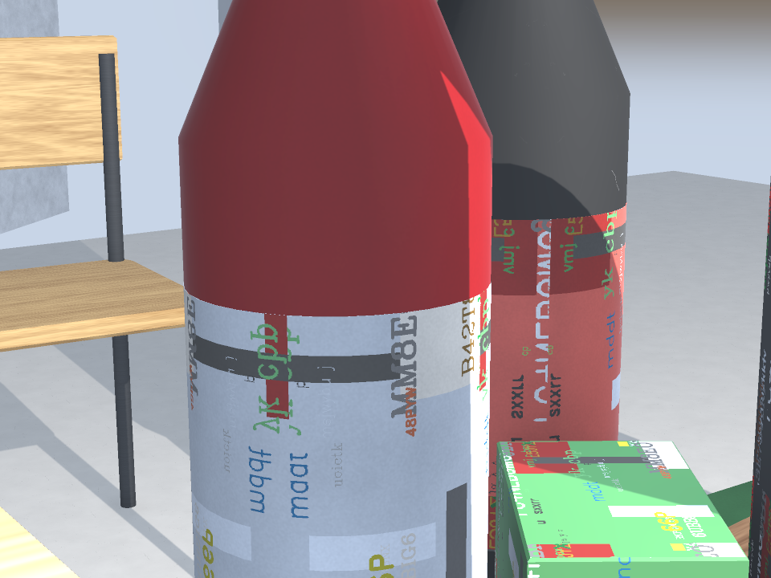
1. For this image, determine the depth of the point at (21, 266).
4562 mm.
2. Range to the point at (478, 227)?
314 mm.
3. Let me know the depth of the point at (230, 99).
301 mm.
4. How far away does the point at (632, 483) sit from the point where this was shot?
388 mm.
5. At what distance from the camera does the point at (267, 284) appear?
299 mm.
